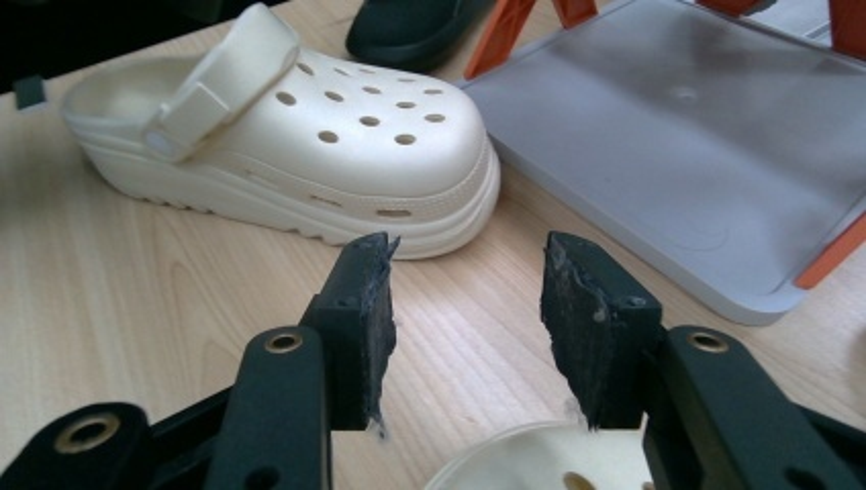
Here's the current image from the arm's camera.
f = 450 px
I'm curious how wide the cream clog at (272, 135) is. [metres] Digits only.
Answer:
0.096
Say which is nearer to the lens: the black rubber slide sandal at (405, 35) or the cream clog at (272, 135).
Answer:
cream clog
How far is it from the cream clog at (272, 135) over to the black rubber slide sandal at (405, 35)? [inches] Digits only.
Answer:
6.8
